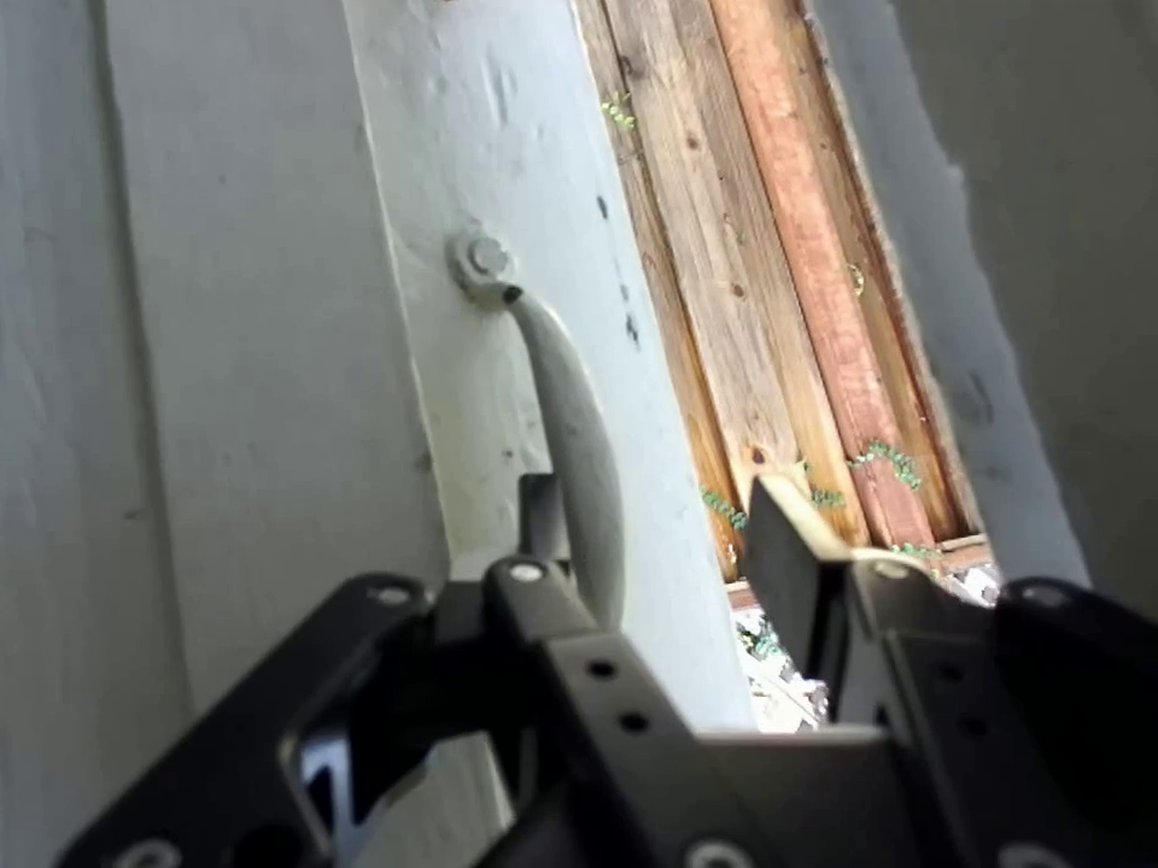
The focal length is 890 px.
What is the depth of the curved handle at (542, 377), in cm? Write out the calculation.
Real span ~ 8.0 cm
Opposite edges: (489, 239), (624, 585)
Span in pixels = sqrt((624 - 489)**2 + (585 - 239)**2) = 371 px
Distance from the camera = focal length * real span / span in pixels = 890 * 8.0 / 371 = 19.2 cm
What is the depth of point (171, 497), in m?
0.152
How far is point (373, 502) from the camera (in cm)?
16.5
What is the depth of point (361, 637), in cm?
10.8
